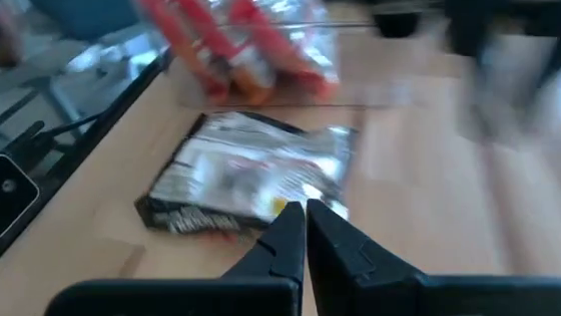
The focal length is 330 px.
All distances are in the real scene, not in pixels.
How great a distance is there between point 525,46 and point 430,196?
0.387 feet

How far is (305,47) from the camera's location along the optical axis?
0.268m

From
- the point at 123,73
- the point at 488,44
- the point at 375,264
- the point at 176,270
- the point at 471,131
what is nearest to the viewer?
the point at 375,264

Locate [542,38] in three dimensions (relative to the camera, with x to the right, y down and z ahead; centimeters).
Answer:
(11.6, -5.3, 14.5)

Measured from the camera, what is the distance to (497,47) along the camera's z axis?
15.5cm

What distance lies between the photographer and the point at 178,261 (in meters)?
0.207

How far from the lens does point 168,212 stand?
208mm

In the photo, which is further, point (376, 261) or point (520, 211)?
point (520, 211)

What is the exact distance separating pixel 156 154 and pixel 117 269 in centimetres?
10.2

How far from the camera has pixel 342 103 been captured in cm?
31.5

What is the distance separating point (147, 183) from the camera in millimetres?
252

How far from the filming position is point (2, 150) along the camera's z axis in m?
0.203

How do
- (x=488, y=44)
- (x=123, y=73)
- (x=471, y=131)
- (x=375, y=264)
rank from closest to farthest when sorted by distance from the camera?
(x=375, y=264), (x=488, y=44), (x=471, y=131), (x=123, y=73)

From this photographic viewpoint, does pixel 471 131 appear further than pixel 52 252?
Yes

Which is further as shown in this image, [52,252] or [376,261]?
[52,252]

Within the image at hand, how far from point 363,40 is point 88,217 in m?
0.348

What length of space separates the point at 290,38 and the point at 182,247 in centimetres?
17.8

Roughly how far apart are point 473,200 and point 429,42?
237 mm

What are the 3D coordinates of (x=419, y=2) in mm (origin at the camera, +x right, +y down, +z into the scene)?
(81, -91, 190)

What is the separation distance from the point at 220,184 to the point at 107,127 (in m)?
0.164

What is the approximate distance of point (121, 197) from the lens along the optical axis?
0.799 ft

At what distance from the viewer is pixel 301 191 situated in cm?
20.3

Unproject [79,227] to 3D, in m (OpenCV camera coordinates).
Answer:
(-0.143, 0.049, 0.226)
